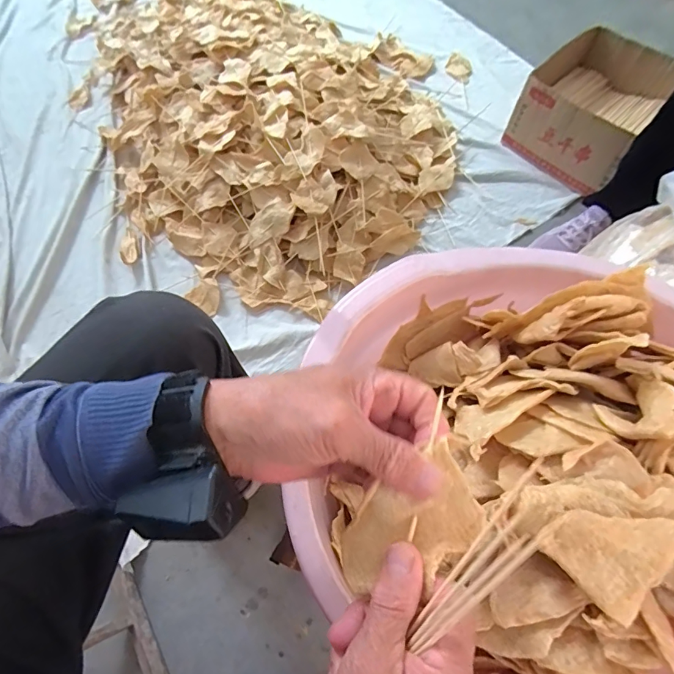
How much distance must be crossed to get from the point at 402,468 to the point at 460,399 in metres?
0.198

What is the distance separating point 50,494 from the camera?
240 millimetres

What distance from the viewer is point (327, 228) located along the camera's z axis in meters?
0.901

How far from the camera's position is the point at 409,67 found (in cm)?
121.4

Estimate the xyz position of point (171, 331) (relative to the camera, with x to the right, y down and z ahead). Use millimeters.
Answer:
(-128, -2, 336)

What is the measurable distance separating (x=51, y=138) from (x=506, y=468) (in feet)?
4.095

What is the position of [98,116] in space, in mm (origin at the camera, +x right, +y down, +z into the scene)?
(-591, -531, 1128)

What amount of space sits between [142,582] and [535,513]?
62.5 centimetres

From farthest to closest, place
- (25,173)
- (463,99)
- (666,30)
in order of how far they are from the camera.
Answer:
(666,30) > (463,99) > (25,173)

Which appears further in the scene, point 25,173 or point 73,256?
point 25,173

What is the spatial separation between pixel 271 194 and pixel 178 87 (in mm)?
386

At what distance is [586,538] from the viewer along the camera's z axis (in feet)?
0.881

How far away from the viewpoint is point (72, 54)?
122.8cm

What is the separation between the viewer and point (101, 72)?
1.155 metres

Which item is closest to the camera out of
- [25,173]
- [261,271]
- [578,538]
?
[578,538]

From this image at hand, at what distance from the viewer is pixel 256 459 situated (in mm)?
242

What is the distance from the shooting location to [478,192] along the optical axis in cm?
103.9

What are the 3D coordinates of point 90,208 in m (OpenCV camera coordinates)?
(-0.538, -0.272, 0.968)

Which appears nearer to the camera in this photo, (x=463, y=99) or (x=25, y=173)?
(x=25, y=173)

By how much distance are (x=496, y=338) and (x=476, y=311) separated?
0.036m

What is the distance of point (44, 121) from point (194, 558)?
1.115 m

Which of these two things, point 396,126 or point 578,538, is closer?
point 578,538

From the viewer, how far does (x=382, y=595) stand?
217 millimetres
